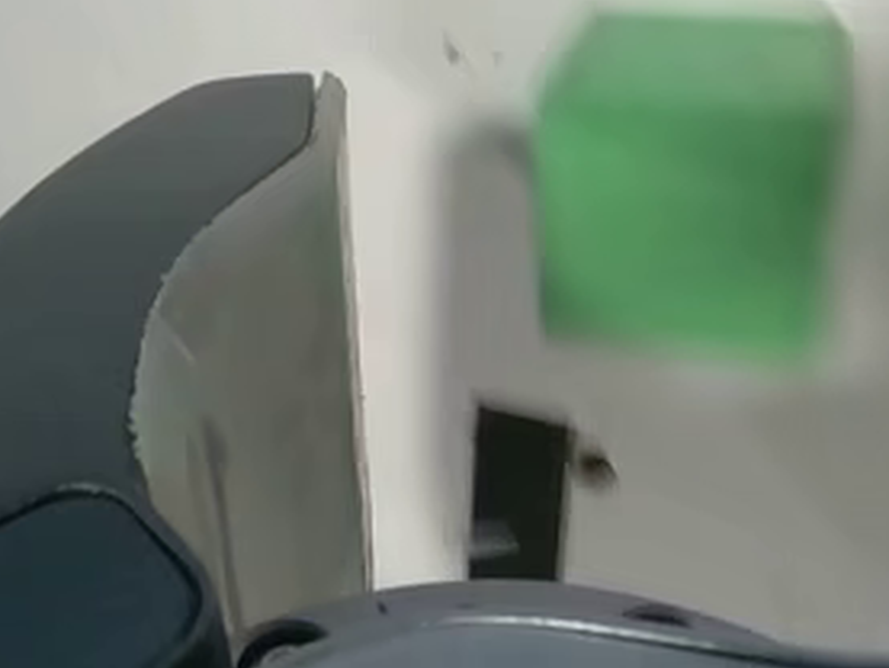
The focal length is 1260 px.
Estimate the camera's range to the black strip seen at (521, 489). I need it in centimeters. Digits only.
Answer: 25.5
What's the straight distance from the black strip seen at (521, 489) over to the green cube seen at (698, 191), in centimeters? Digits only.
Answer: 10.4
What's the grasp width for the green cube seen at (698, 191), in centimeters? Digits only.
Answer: 4.0
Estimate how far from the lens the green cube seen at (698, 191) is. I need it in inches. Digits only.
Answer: 6.8
